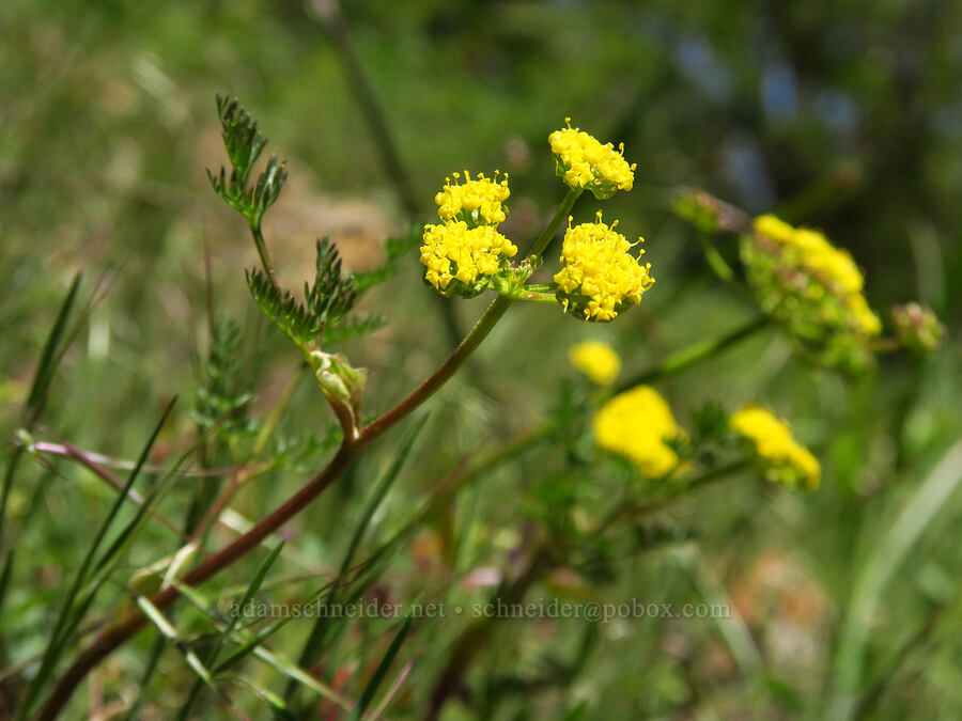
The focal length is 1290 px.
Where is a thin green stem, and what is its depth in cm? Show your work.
Pixel: (469, 338)
Endpoints: (362, 444), (580, 190)
Span in pixels = sqrt((580 - 362)^2 + (444 - 190)^2) = 335 px
Physical span ≈ 3.5 cm
Distance = focal length * physical span / span in pixels = 1290 * 3.5 / 335 = 13.5 cm
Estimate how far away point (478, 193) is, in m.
0.137
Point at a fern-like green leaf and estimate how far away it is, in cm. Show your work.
Pixel: (244, 165)
Endpoints: (229, 98), (259, 226)
Span in pixels = sqrt((259 - 229)^2 + (226 - 98)^2) = 131 px
Physical span ≈ 1.4 cm
Distance = focal length * physical span / span in pixels = 1290 * 1.4 / 131 = 13.8 cm
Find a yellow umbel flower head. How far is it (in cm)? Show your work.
Pixel: (810, 291)
Endpoints: (755, 219), (868, 362)
Span in pixels = sqrt((868 - 755)^2 + (362 - 219)^2) = 182 px
Physical span ≈ 2.7 cm
Distance = focal length * physical span / span in pixels = 1290 * 2.7 / 182 = 19.1 cm
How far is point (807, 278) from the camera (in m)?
0.186
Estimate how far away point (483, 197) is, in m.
0.137
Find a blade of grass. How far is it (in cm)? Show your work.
Pixel: (353, 547)
Endpoints: (286, 699), (425, 414)
Span in pixels = sqrt((425 - 286)^2 + (699 - 414)^2) = 317 px
Physical span ≈ 3.9 cm
Distance = focal length * physical span / span in pixels = 1290 * 3.9 / 317 = 15.9 cm
